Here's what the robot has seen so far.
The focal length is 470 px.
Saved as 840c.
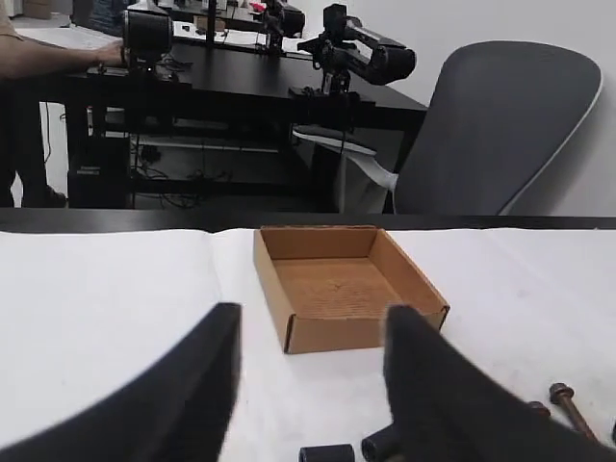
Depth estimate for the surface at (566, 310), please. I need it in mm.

540 mm.

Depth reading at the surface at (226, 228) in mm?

591 mm.

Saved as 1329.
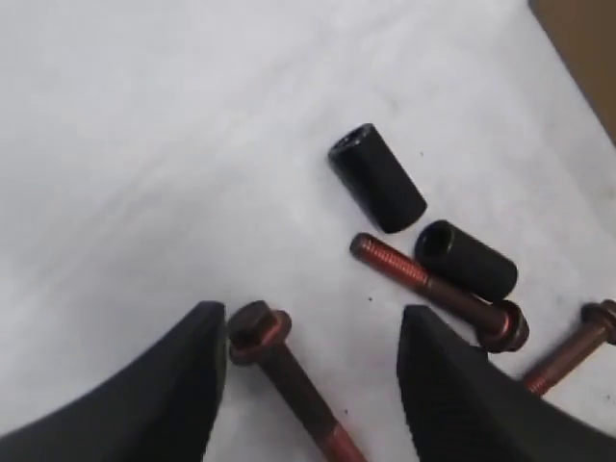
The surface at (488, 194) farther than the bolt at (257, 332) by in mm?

55 mm.

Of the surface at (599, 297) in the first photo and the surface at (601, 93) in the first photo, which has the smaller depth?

The surface at (599, 297) in the first photo.

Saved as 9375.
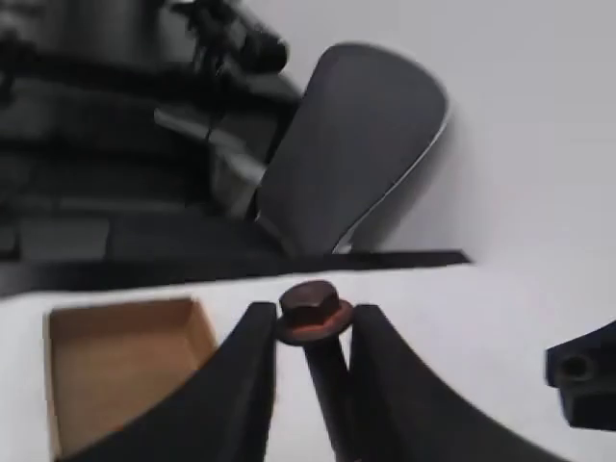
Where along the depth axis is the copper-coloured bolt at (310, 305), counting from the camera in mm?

110 mm.

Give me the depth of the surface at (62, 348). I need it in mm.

480 mm.

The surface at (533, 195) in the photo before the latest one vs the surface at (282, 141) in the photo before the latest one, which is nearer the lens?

The surface at (282, 141) in the photo before the latest one.

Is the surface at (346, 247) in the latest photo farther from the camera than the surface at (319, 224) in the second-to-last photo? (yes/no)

Yes.

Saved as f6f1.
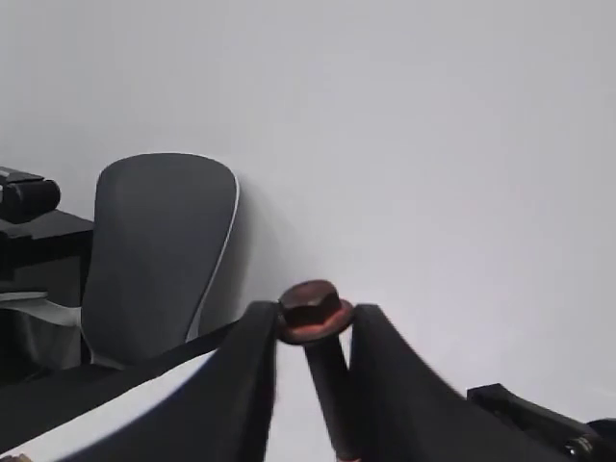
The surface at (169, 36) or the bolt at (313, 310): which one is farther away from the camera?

The surface at (169, 36).

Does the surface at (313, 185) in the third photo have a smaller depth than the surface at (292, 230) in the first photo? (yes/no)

No.

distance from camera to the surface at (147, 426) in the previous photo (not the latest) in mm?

66 mm.

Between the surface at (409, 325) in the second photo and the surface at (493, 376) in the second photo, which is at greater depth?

The surface at (409, 325) in the second photo.

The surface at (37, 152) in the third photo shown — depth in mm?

2058 mm.

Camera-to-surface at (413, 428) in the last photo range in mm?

68 mm.

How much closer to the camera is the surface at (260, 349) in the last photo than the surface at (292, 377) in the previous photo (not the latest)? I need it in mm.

453 mm.

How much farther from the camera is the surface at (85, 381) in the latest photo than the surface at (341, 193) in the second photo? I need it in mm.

1032 mm.

